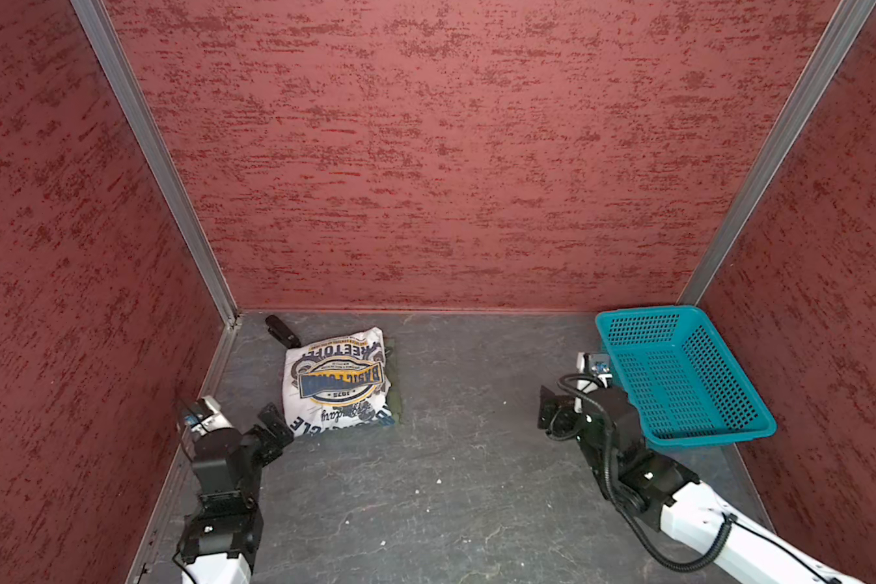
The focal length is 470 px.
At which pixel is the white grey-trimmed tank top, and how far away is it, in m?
(330, 382), 0.995 m
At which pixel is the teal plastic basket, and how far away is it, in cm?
(671, 364), 114.2 cm
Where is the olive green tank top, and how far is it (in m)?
(389, 346), 1.132 m
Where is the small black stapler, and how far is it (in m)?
(276, 328), 1.163 m
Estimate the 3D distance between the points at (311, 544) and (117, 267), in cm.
60.2
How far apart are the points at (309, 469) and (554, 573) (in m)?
0.507
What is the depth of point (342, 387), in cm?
100.0
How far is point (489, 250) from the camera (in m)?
1.115
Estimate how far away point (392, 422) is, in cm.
101.1
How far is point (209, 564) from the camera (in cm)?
53.3
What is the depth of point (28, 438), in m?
0.649
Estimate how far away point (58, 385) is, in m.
0.704
